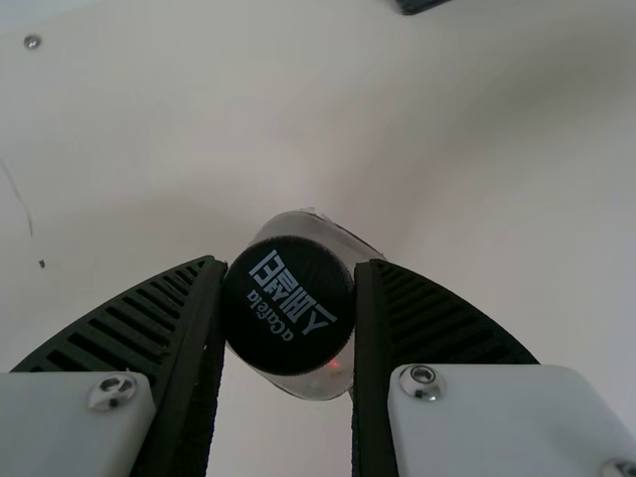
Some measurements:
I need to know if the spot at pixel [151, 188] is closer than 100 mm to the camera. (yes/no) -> no
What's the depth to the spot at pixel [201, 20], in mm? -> 350 mm
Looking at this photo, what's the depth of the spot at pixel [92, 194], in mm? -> 320 mm
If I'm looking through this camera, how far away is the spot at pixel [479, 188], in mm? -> 307 mm
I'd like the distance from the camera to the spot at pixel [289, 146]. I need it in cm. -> 32.2 cm
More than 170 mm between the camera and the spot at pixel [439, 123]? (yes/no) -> yes
